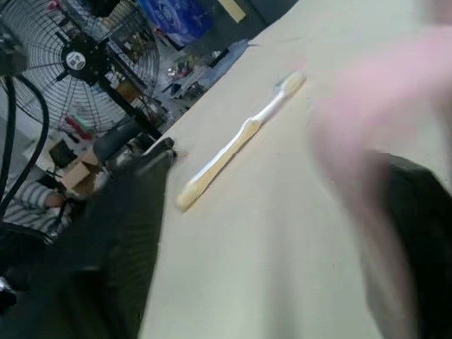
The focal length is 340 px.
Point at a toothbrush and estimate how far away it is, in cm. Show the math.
Pixel: (238, 140)
Edge pixels: (178, 206), (300, 73)
Size in the image = √((300 - 178)² + (206 - 73)²) = 180 px
Real size ≈ 18.2 cm
Distance from the camera = focal length · real size / size in the image = 340 · 18.2 / 180 = 34.4 cm
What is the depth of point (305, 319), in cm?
15.0
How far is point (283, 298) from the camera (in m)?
0.170
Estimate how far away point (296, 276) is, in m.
0.174
